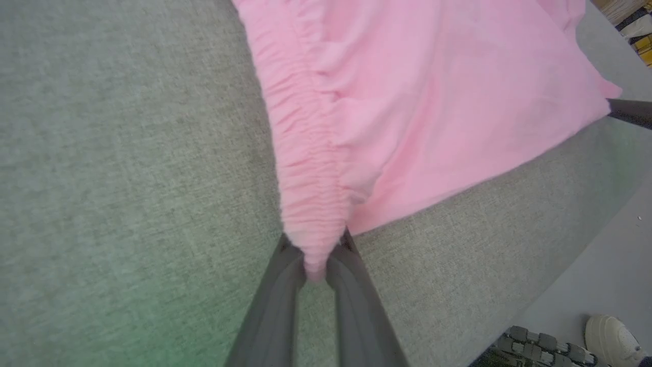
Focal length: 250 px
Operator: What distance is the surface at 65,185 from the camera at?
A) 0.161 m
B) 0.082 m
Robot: B)
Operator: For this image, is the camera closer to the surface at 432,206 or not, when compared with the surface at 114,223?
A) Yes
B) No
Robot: B)
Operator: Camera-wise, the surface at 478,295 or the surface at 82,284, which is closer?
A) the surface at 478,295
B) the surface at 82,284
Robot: B)
